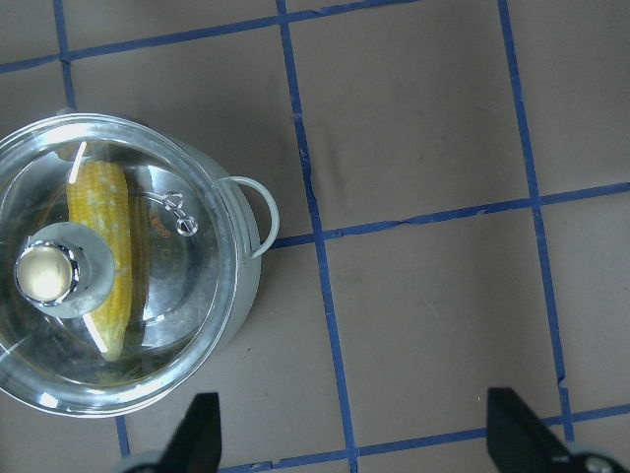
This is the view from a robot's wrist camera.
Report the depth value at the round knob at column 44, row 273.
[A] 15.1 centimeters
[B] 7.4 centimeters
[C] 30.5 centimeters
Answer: C
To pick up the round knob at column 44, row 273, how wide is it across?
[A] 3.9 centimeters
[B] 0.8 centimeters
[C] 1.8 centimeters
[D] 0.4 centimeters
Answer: A
